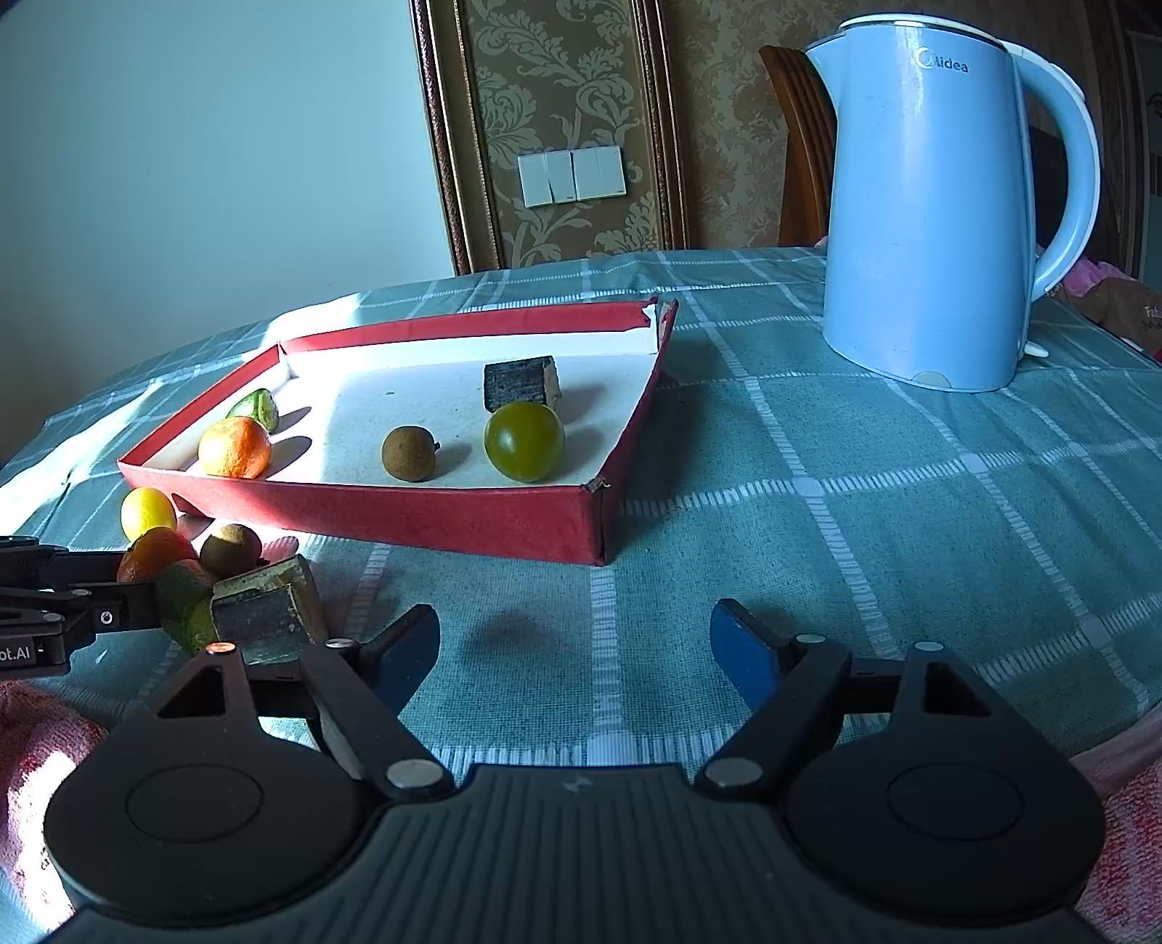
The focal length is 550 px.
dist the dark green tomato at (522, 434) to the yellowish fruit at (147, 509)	8.1 inches
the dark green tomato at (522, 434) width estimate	1.3 inches
